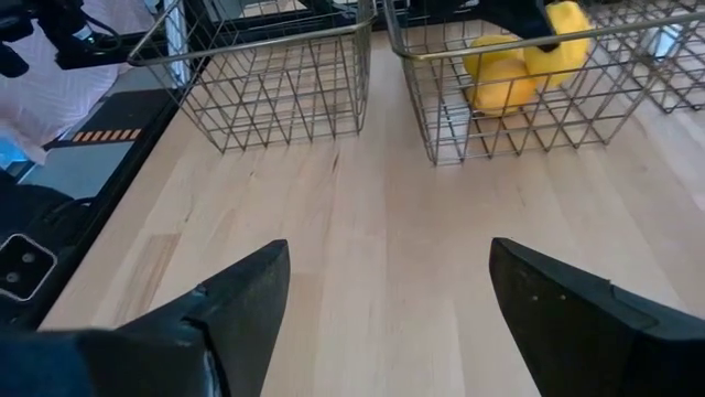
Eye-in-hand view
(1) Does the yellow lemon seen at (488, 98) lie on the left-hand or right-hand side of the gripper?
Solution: right
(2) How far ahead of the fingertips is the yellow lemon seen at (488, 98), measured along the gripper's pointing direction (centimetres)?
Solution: 27.2
